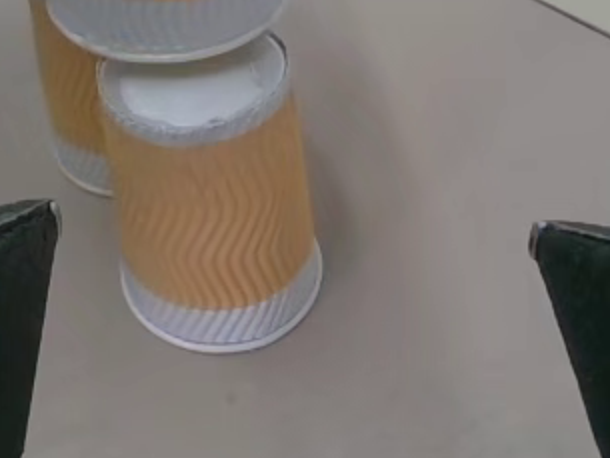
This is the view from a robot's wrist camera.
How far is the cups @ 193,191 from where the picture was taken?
21.6 cm
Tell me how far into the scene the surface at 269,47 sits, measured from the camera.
21.9 cm
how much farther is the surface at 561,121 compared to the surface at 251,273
10.0 cm
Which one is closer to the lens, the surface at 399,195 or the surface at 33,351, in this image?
The surface at 33,351
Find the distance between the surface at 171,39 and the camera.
19.6 cm
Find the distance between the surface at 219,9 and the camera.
19.6 cm
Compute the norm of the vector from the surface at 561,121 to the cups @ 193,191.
18.9 cm
